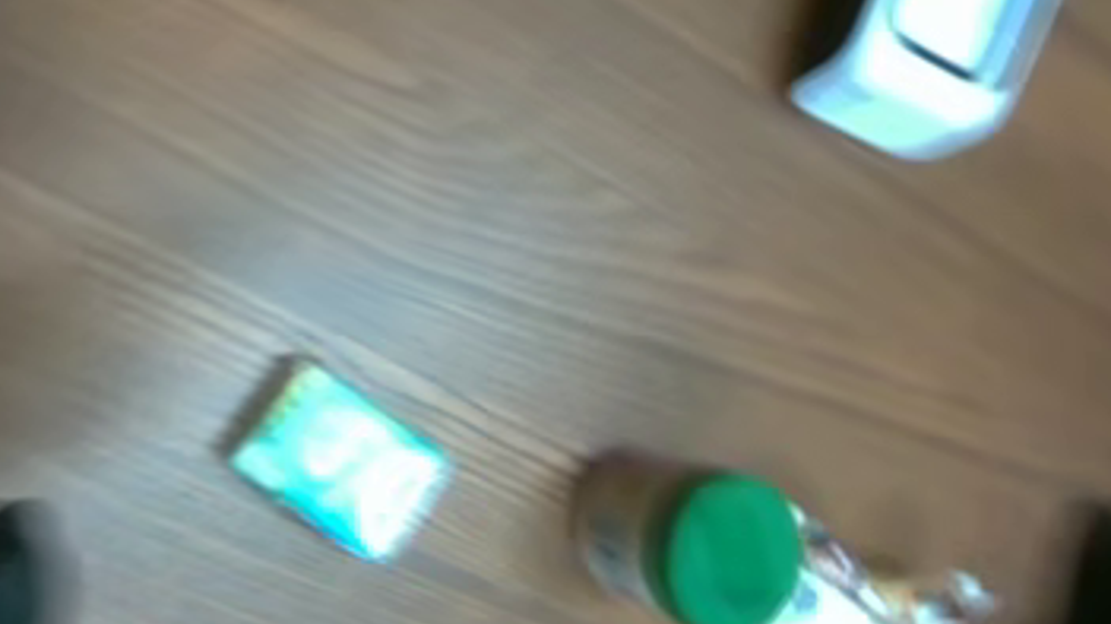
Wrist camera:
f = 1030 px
With a horizontal ruler's zero at the left edge of the photo, which has the larger reading, the white barcode scanner @ (x=919, y=80) or the green lid @ (x=729, y=546)?
Answer: the white barcode scanner
If the white barcode scanner @ (x=919, y=80) must end up exactly halfway across the photo, which way does it travel, left or right?
Answer: left
